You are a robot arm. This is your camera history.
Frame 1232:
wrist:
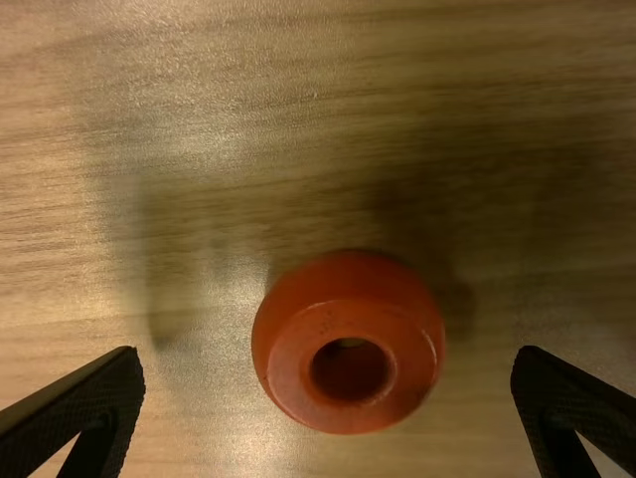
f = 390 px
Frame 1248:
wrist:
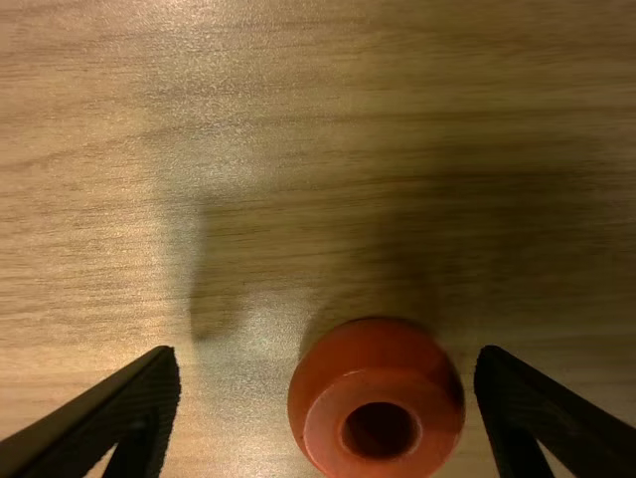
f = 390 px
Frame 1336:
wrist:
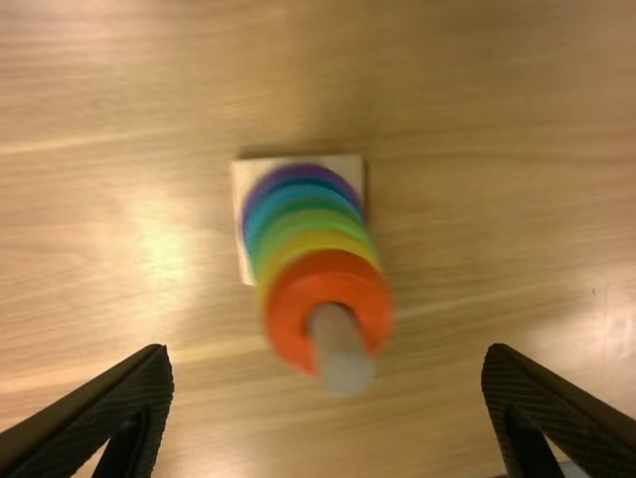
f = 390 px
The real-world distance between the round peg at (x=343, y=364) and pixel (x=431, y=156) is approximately 21 centimetres.
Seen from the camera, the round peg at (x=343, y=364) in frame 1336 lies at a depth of 10 centimetres.
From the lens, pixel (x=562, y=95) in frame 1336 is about 28 centimetres away.
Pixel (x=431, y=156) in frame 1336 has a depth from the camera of 28 centimetres.
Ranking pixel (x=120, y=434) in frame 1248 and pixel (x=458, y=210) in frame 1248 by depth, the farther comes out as pixel (x=458, y=210) in frame 1248.
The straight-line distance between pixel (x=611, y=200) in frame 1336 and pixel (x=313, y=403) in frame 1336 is 29 centimetres.
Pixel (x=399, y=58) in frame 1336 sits 26 centimetres from the camera.
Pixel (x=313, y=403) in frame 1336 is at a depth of 32 centimetres.
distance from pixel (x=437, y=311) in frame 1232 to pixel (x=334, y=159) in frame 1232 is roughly 4 centimetres
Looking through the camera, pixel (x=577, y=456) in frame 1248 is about 6 centimetres away.
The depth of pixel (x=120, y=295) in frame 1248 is 10 centimetres.
